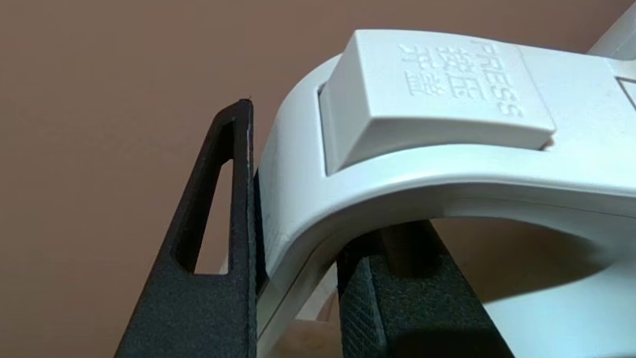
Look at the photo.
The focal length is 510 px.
Estimate the distance that separates pixel (138, 243) and pixel (21, 47). I need it in cm. -> 18.8 centimeters
Estimate the camera's range to pixel (350, 14). I need it in cm. -> 39.2 centimeters
Would pixel (211, 85) be more than 60 centimeters from the camera in this shot? -> no
closer one? pixel (138, 243) / pixel (21, 47) -> pixel (21, 47)
Guess how far pixel (13, 162) is from the lens. I need it in cm. -> 33.4 centimeters
Depth of pixel (267, 106) from the viewer in cm? -> 40.1 centimeters
How far apart are pixel (267, 106) and pixel (13, 162) in real space, point to point in cm? -> 19.0 centimeters
